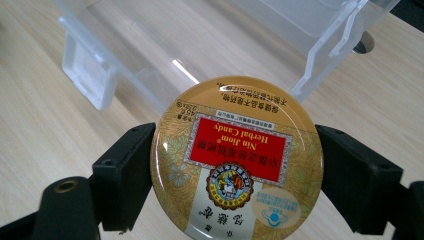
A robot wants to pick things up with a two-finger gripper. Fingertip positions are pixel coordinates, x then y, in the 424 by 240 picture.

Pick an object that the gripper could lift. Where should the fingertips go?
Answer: [[64, 74], [112, 32]]

